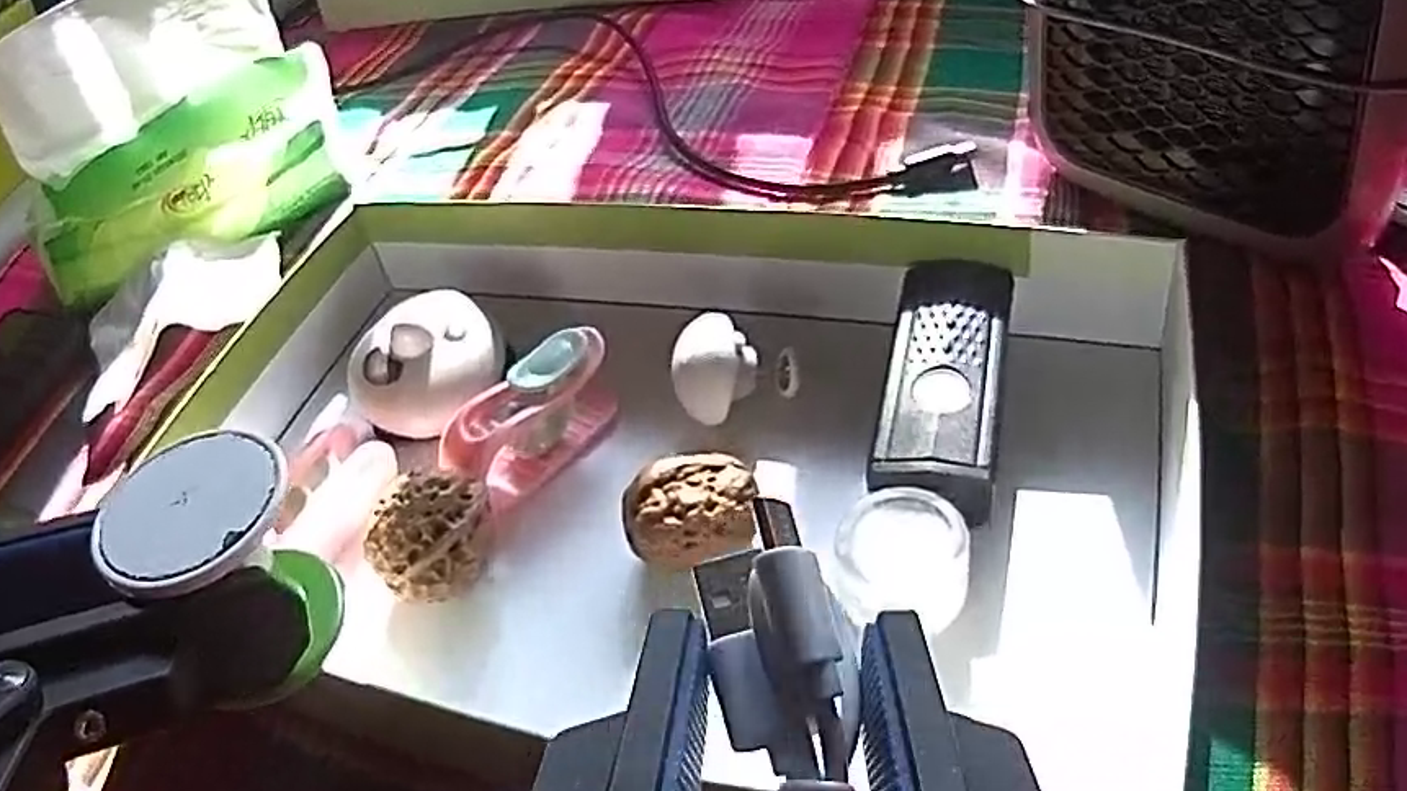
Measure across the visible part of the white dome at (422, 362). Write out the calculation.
Physical size ≈ 4.4 cm
Endpoints: (362, 419), (482, 307)
Size in pixels = √((482 - 362)² + (419 - 307)²) = 164 px
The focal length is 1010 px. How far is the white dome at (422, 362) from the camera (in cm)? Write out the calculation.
Depth = focal length × physical size / size in pixels = 1010 × 4.4 / 164 = 27.1 cm
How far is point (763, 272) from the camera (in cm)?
26.6
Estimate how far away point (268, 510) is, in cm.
12.7
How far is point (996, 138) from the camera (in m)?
0.325
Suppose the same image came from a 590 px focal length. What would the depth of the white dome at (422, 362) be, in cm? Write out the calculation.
Depth = focal length × physical size / size in pixels = 590 × 4.4 / 164 = 15.8 cm
